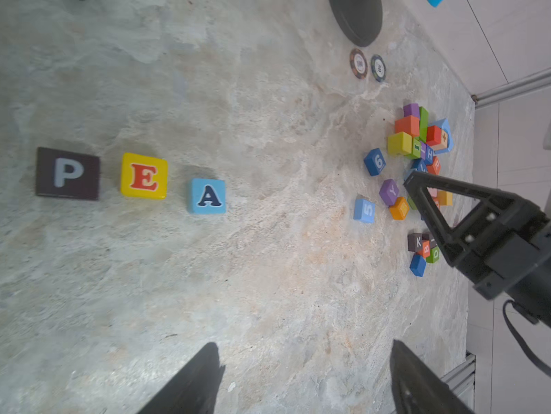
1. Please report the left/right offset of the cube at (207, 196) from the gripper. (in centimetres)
8.6 cm to the left
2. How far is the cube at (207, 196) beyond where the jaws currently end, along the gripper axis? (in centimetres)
12.4 cm
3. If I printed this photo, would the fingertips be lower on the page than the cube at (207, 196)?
yes
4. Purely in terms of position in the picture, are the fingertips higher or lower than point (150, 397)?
higher
